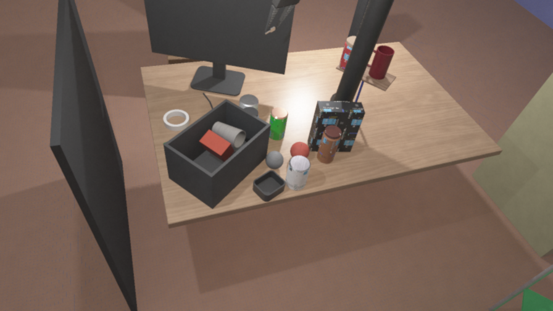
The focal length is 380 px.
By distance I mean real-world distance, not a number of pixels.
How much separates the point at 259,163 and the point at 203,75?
1.829ft

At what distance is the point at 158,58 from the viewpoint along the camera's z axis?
2765 mm

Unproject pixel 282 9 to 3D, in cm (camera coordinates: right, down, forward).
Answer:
(2.4, -54.2, 139.7)

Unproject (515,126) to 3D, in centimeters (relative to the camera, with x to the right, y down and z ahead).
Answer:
(125.9, -15.4, 197.9)

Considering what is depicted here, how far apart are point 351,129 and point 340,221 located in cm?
75.3

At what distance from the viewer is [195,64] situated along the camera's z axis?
1.749 meters

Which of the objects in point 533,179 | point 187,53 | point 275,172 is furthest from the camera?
point 533,179

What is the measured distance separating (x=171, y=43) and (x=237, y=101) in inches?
14.30

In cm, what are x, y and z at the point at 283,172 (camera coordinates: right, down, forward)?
(2.6, 6.2, 137.3)

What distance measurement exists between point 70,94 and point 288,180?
0.710m

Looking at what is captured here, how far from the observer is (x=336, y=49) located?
1.973m

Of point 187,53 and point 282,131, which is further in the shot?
point 187,53

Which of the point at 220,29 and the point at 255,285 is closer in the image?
the point at 220,29

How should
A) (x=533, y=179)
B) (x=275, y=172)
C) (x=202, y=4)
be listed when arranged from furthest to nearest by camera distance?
(x=533, y=179) → (x=202, y=4) → (x=275, y=172)

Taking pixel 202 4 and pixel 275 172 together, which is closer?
pixel 275 172

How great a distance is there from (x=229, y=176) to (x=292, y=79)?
721 millimetres

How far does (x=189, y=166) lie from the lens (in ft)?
3.788

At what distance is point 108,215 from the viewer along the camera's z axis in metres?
1.278

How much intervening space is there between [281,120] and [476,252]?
1.328 m

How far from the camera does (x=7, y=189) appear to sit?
189.6cm

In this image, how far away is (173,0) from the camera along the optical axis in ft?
4.681

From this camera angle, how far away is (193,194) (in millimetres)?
1254

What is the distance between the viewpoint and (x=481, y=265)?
190.7 centimetres
